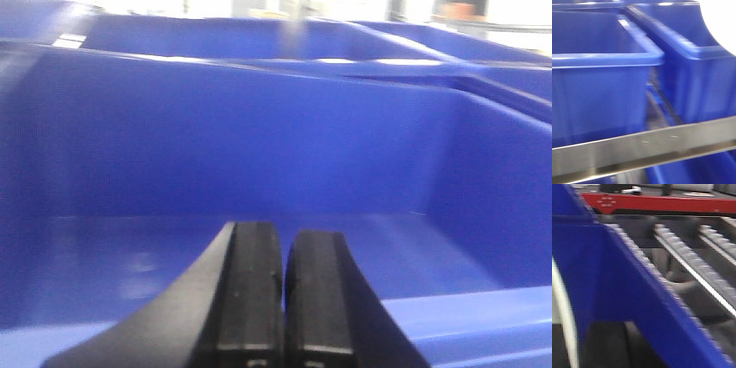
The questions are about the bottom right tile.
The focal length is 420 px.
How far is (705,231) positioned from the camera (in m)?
1.315

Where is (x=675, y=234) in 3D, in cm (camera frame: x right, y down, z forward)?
(9.8, -13.2, 133.3)

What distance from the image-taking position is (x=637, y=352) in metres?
0.100

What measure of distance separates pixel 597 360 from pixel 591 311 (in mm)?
657

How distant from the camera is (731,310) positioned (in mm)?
966

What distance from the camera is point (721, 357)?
362 mm

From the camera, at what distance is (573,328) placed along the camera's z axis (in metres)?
0.113

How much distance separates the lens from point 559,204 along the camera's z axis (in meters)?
1.037

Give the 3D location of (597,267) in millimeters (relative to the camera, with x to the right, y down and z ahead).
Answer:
(-81, -13, 723)

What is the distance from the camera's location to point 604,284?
71.6 centimetres

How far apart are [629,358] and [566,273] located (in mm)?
618

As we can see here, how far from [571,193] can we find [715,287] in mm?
404

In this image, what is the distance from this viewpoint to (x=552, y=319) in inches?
5.69

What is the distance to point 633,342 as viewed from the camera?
0.105 metres

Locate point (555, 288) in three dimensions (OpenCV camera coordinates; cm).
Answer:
(-2.6, 0.4, 12.3)
